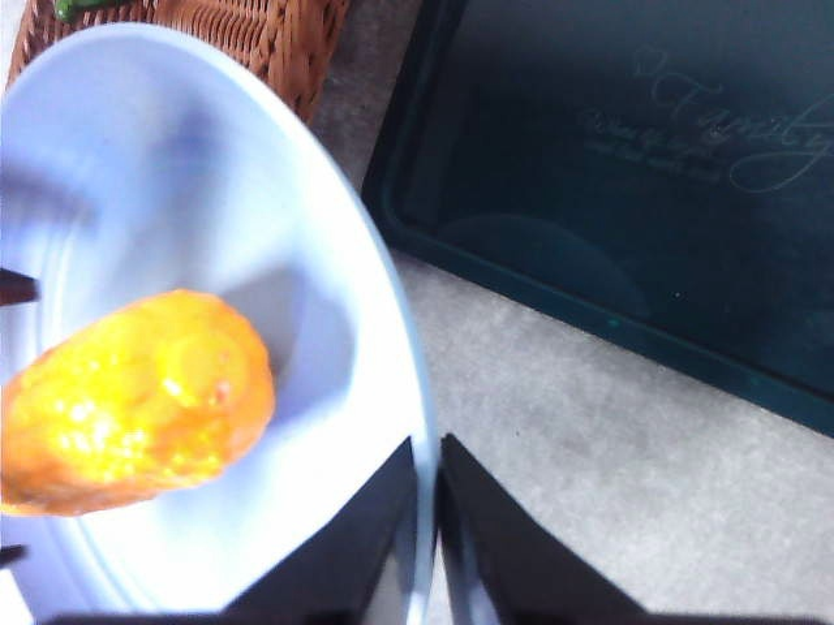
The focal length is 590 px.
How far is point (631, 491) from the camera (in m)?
0.217
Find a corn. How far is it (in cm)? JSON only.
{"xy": [130, 404], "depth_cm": 11.3}
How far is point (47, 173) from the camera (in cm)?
17.5
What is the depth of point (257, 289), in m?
0.148
